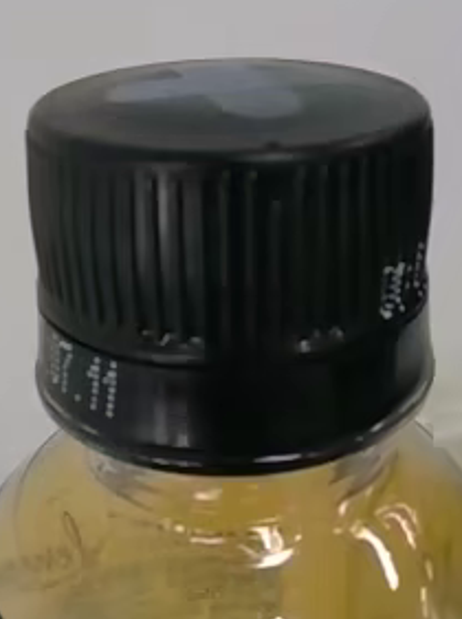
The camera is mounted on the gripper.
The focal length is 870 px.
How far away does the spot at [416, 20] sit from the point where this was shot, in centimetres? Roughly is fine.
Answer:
37cm.
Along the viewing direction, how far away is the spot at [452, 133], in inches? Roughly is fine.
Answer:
16in.
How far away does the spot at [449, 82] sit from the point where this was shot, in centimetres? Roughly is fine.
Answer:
39cm.
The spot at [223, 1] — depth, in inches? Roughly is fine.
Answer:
12in.
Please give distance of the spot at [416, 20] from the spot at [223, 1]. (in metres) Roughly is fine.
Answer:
0.10m.
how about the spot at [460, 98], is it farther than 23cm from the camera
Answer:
Yep.
